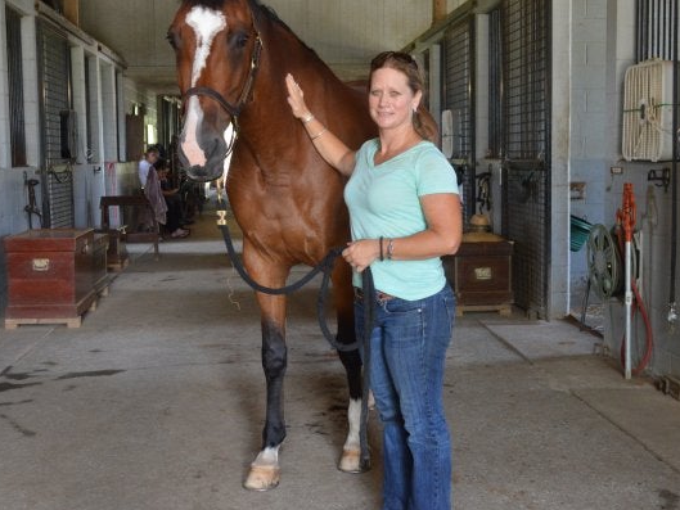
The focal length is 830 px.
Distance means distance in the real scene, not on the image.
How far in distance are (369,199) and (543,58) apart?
3816mm

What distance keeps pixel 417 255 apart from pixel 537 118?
13.0 ft

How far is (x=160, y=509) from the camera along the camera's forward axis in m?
2.62

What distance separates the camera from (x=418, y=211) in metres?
2.12

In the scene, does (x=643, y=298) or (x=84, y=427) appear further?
(x=643, y=298)

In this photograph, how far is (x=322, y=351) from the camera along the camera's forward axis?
483 centimetres

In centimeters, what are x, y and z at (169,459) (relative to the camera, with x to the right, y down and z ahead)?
(-63, 75, 309)

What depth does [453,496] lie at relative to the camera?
2.71 meters

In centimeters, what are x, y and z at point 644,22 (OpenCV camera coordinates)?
(157, -120, 427)

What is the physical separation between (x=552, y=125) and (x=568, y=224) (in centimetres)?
67

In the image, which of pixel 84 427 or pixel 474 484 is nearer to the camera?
pixel 474 484

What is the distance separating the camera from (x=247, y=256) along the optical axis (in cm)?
290

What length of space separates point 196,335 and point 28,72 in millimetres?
2978

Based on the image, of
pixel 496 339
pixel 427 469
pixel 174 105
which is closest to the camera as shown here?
pixel 427 469

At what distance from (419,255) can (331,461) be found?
49.8 inches

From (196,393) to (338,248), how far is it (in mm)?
1711

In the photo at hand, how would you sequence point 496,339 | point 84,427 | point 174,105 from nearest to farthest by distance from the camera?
point 84,427, point 496,339, point 174,105

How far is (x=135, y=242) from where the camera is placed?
1124 centimetres

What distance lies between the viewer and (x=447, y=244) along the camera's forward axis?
6.66 feet

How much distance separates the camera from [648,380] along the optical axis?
411 cm

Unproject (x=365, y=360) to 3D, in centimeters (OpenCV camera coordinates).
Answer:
(7, 29, 226)

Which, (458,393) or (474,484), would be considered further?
(458,393)

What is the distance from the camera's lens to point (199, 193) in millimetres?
15730
